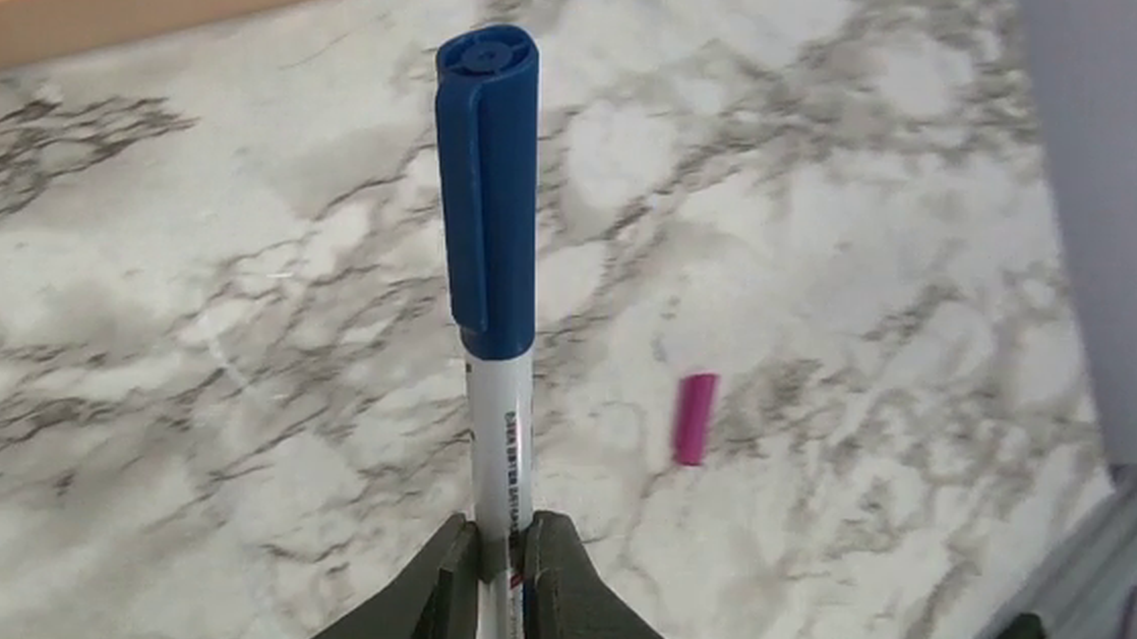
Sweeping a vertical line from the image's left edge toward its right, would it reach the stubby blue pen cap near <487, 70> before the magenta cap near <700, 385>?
yes
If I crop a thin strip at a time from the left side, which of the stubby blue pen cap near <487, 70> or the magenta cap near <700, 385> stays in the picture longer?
the magenta cap
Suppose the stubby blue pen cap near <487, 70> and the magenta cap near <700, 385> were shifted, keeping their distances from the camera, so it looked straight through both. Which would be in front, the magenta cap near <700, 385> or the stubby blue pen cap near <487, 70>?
the stubby blue pen cap
